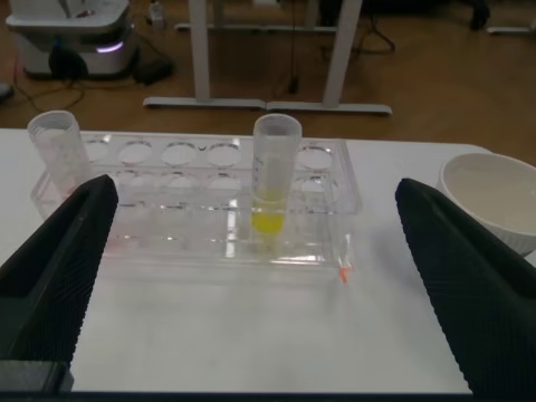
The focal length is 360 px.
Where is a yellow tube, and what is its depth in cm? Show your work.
Location: (274, 173)
Endpoints: (253, 175), (292, 177)
Span in the image = √((292 - 253)² + (177 - 175)²) = 39 px
True span ≈ 2.6 cm
Distance from the camera = focal length × true span / span in the image = 360 × 2.6 / 39 = 24.0 cm
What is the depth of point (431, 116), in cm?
170.8
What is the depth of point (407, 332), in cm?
26.5
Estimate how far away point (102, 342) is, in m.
0.263
